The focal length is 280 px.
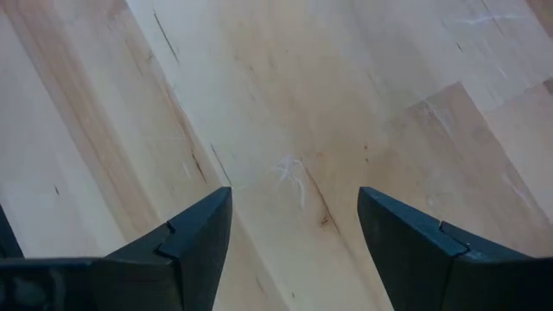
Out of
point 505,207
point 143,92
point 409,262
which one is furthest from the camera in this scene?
point 143,92

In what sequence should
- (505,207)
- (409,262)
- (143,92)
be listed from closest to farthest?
1. (409,262)
2. (505,207)
3. (143,92)

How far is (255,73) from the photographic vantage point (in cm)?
15.7

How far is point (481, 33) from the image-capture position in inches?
5.45

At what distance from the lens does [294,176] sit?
0.15 meters

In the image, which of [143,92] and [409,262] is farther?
[143,92]

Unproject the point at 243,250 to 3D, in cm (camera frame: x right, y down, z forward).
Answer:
(-1.8, 5.4, 15.7)

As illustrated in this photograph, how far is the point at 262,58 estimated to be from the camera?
15.6 cm

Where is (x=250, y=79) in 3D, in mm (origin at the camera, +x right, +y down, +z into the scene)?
(-14, -42, 157)

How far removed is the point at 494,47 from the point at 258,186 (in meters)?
0.14

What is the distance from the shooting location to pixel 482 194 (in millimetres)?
138

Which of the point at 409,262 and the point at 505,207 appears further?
the point at 505,207

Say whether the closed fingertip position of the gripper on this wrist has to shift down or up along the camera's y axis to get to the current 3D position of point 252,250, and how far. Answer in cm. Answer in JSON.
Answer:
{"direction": "down", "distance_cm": 3.5}

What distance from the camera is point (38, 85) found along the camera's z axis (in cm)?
18.0

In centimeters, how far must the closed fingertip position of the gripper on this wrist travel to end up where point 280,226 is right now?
5.0

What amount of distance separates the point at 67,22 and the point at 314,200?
189mm

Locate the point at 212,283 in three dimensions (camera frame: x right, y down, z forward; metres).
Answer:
(-0.018, 0.038, 0.083)

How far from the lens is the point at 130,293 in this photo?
0.142 feet

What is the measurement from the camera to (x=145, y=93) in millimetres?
168

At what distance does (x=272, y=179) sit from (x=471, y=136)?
4.04 inches

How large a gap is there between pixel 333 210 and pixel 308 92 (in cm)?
6.4

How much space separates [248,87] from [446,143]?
4.22 inches

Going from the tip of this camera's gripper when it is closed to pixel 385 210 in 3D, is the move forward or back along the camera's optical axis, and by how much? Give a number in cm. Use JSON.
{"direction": "back", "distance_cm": 2.4}

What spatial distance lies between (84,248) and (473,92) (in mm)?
237

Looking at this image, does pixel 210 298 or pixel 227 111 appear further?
pixel 227 111

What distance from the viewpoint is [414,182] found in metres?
0.14

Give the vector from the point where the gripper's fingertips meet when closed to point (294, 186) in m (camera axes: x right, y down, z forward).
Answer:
(0.000, -0.001, 0.044)
